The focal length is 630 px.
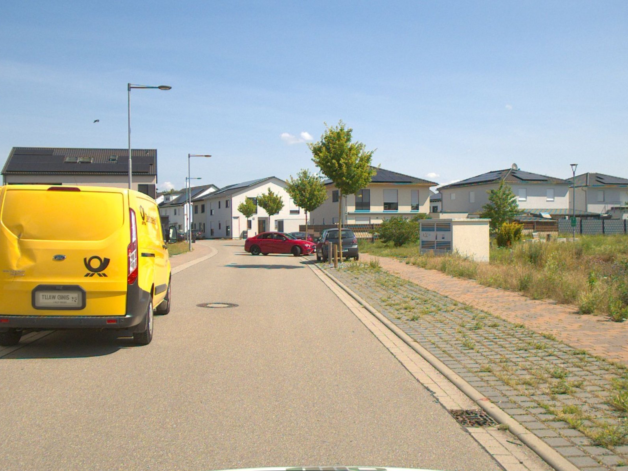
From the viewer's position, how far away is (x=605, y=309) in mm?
10730

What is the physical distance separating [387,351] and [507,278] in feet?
26.9

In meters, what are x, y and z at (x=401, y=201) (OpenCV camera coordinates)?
(9.29, -3.41, 67.20)

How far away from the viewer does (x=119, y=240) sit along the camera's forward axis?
7583 millimetres

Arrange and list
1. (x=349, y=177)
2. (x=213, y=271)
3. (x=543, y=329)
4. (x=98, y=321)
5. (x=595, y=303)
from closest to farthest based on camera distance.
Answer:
1. (x=98, y=321)
2. (x=543, y=329)
3. (x=595, y=303)
4. (x=213, y=271)
5. (x=349, y=177)

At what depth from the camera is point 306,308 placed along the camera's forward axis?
41.1 ft

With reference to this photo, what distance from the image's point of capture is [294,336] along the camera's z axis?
9190 mm

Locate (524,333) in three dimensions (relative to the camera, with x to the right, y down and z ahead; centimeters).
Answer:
(302, 134, 916)

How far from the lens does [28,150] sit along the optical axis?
6201 centimetres

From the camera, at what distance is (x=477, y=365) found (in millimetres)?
7286

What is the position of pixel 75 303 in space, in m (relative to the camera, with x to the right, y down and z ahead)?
(-2.83, 0.77, 7.48)

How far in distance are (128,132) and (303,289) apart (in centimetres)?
1052

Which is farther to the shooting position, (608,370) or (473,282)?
(473,282)

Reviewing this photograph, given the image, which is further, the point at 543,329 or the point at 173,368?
the point at 543,329

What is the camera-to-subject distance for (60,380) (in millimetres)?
6452

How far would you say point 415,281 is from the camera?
1730 centimetres

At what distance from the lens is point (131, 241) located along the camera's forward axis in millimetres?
7669

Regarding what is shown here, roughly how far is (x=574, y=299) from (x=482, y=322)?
3.24 m

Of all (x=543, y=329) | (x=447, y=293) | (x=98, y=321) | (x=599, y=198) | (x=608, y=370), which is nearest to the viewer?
(x=608, y=370)

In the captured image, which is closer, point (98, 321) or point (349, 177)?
point (98, 321)

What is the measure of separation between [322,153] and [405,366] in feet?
59.1

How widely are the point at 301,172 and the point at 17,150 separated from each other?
3346 centimetres

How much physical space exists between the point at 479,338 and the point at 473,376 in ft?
6.84
